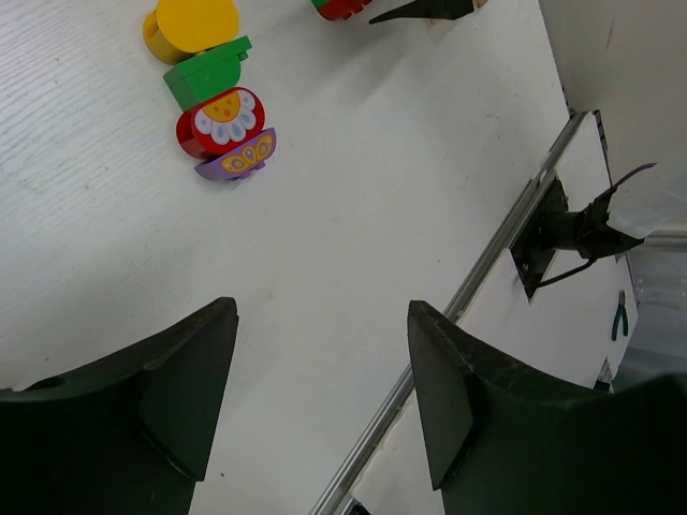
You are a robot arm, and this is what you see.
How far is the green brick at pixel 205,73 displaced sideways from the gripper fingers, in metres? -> Roughly 0.089 m to the left for the green brick at pixel 205,73.
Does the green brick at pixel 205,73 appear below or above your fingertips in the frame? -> The green brick at pixel 205,73 appears above the fingertips in the frame.
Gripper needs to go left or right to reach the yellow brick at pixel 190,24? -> Hmm, left.
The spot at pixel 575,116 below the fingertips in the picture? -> No.
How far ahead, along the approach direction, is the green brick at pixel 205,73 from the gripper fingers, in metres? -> Something like 0.212 m.
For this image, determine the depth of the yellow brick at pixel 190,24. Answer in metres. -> Approximately 0.291 m.
